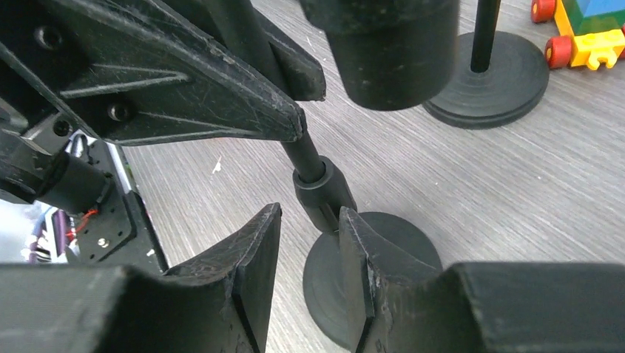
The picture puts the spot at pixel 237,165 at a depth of 36.5 cm.
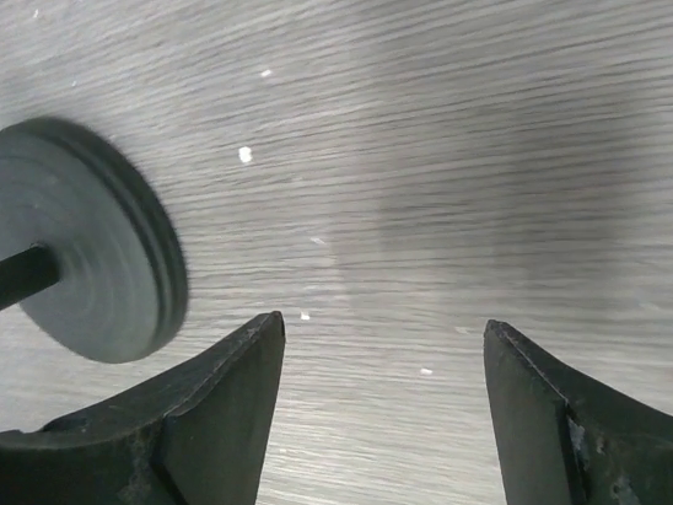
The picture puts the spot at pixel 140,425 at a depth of 7.5 cm.
